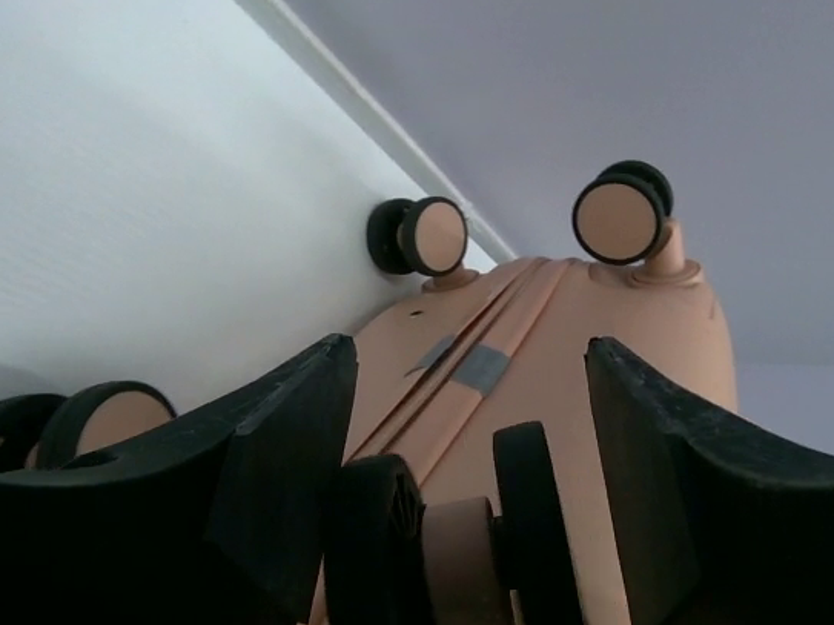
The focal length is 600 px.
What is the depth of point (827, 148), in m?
0.443
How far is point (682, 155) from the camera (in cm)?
46.9
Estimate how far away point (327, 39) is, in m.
0.389
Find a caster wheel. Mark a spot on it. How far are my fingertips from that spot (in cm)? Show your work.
Where the fingertips would meet: at (472, 344), depth ≈ 14.9 cm
Caster wheel: at (460, 561), depth ≈ 11.3 cm
Forward = object depth - fingertip depth = 11.3 - 14.9 = -3.6 cm
Right of the fingertips ≈ -0.1 cm
Down from the fingertips ≈ 3.7 cm
Distance = √(forward² + right² + down²) = √((-3.6)² + (-0.1)² + 3.7²) = 5.2 cm
